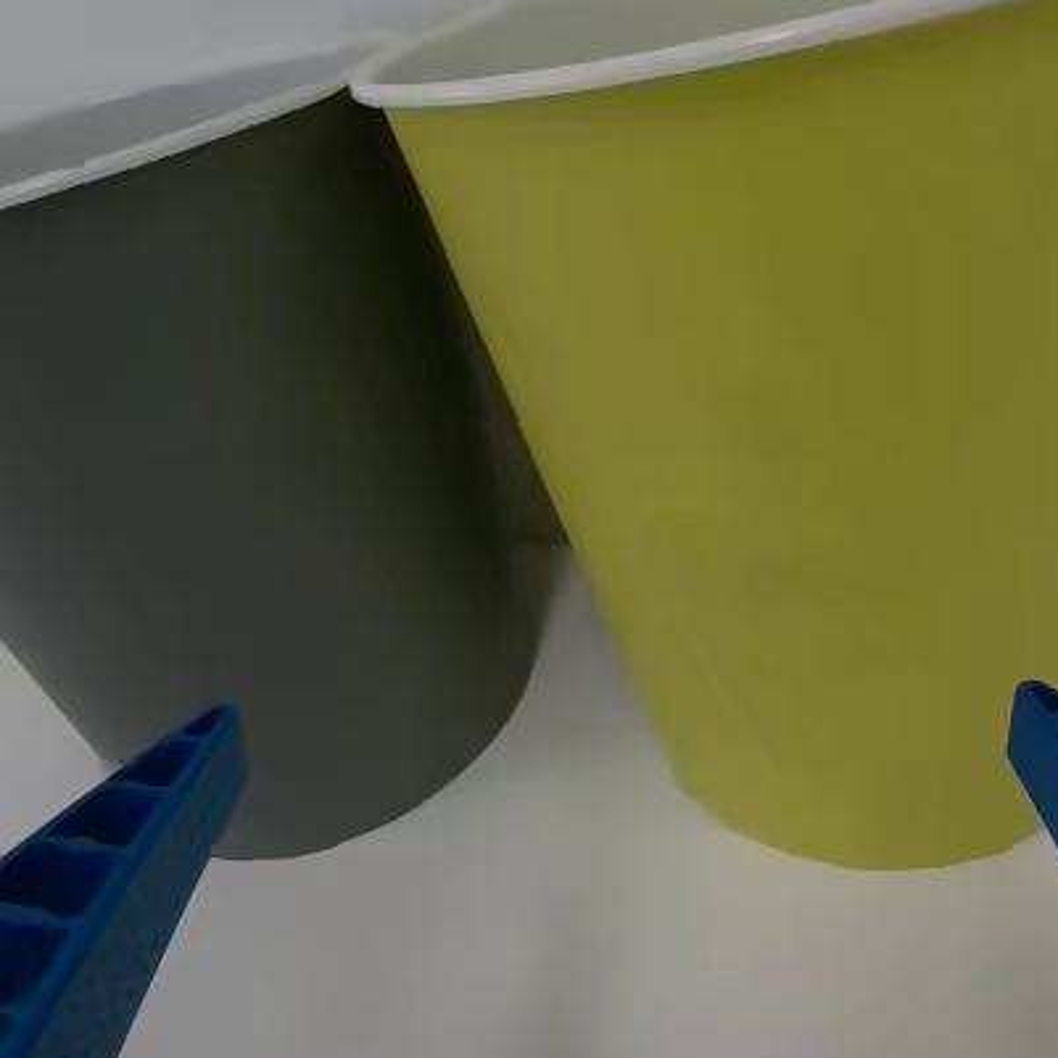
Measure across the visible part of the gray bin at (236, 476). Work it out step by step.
Real span ≈ 28.5 cm
Edges: (104, 104), (369, 830)
Apparent span = √((369 − 104)² + (830 − 104)²) = 773 px
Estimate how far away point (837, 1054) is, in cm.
24.8
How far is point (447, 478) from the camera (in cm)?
33.5
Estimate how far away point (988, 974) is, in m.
0.26
